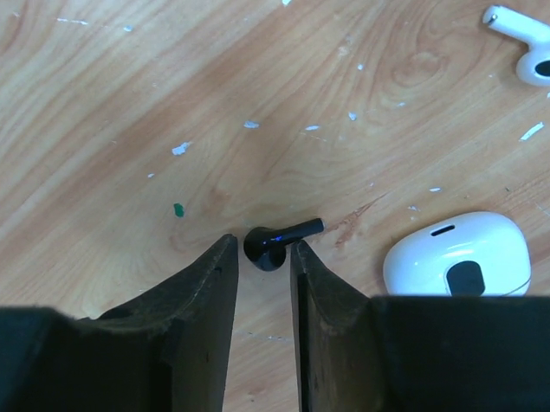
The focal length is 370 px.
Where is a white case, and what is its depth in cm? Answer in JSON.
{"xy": [458, 254], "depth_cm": 13.1}
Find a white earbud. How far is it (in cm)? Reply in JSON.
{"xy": [540, 51], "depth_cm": 10.9}
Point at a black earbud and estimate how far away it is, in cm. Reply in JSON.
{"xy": [278, 241], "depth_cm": 14.4}
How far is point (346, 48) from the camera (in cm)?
11.7
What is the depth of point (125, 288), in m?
0.162
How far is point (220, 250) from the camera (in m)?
0.130
